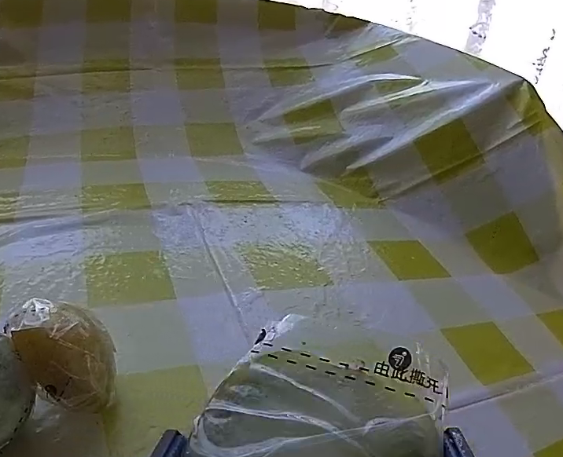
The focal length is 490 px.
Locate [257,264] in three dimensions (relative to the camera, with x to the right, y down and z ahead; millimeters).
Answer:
(-17, 26, 349)

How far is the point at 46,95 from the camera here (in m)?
0.495

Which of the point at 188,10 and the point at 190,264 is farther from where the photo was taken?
the point at 188,10

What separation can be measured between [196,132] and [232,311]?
28.0cm

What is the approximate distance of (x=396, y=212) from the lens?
47.2 cm

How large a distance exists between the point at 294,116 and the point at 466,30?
51.6 cm

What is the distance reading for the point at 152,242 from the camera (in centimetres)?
34.8

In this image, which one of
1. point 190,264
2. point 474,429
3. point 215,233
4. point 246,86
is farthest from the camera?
point 246,86

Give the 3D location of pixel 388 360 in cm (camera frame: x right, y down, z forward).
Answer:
(2.6, 3.2, 11.5)

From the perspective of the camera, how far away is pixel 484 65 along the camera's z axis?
50.2cm

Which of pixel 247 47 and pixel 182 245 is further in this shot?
pixel 247 47

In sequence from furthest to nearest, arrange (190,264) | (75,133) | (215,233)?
(75,133) → (215,233) → (190,264)

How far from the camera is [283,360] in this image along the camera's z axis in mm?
118

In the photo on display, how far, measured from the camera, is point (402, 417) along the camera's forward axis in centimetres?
10.4

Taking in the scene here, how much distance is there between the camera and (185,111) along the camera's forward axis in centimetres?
53.7

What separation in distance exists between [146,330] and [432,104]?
388 millimetres

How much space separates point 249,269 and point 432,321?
13.5 centimetres

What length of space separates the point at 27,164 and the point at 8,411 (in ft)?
1.043

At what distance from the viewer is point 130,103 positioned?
1.712 feet

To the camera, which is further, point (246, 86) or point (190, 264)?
point (246, 86)

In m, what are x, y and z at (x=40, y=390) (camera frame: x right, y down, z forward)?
(-0.105, 0.064, 0.181)

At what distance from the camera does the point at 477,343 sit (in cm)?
31.6

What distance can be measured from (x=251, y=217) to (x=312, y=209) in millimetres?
64
